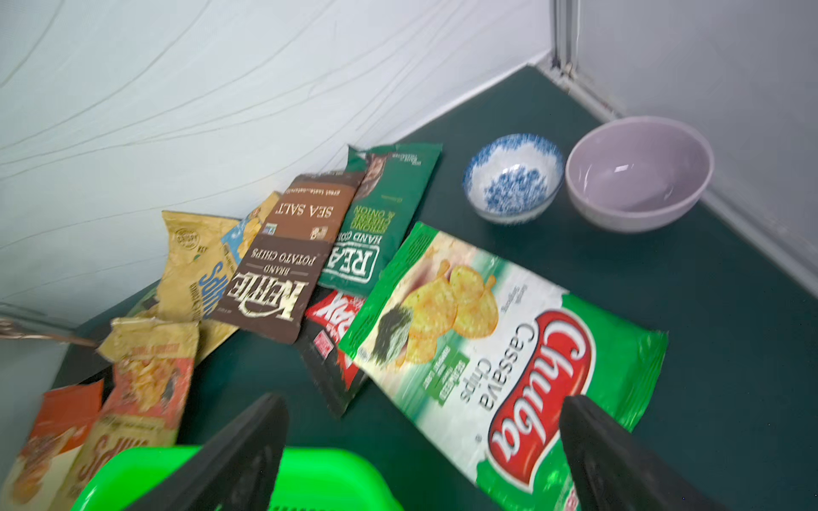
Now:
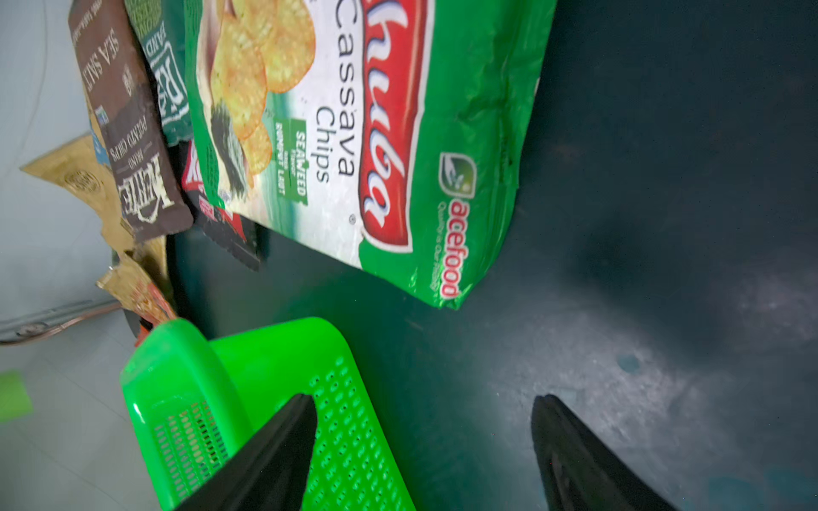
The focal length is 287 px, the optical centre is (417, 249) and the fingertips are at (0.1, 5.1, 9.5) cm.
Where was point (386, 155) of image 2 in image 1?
[529, 419]
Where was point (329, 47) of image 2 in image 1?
[504, 336]
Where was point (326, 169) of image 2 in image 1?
[470, 394]
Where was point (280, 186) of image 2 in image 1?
[426, 381]
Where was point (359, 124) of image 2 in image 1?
[510, 386]
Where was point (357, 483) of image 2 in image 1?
out of view
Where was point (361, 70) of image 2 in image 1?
[526, 364]
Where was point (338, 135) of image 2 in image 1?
[489, 380]
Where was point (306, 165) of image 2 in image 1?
[457, 382]
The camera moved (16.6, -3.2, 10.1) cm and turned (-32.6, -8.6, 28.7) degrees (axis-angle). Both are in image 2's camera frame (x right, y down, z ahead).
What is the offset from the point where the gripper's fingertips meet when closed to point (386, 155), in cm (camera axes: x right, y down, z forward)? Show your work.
Same point in image 1: (529, 419)
Lens distortion: small
Corrected for the turn = (529, 419) rotated by (32.6, 8.6, -28.7) degrees = (596, 170)
Shift in x = 596 - 386 = 210 px
Pixels from centre = 596 - 417 = 179 px
Depth = (focal length * move right - pixels from centre * move ahead) / shift = (287 * 16.6 - 179 * 10.1) / 210 = (4764.2 - 1807.9) / 210 = 2956.3 / 210 = 14.1 cm
Right of the camera: about -1.6 cm
Down from the camera: about -4.3 cm
Offset = (right, down, depth) - fingertips = (-1.6, -4.3, 14.1) - (0.1, 5.1, 9.5) = (-1.7, -9.4, 4.6) cm
If I closed now, would that point be between the fingertips? no
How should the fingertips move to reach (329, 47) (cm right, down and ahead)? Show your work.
Same point in image 1: (504, 336)
Lens distortion: small
Corrected for the turn = (504, 336) rotated by (32.6, 8.6, -28.7) degrees = (549, 104)
Shift in x = 549 - 329 = 220 px
Pixels from centre = 549 - 417 = 132 px
Depth = (focal length * move right - pixels from centre * move ahead) / shift = (287 * 16.6 - 132 * 10.1) / 220 = (4764.2 - 1333.2) / 220 = 3431 / 220 = 15.6 cm
Right of the camera: about -4.9 cm
Down from the camera: about -10.3 cm
Offset = (right, down, depth) - fingertips = (-4.9, -10.3, 15.6) - (0.1, 5.1, 9.5) = (-5.0, -15.4, 6.1) cm
If I closed now, would that point be between the fingertips? no
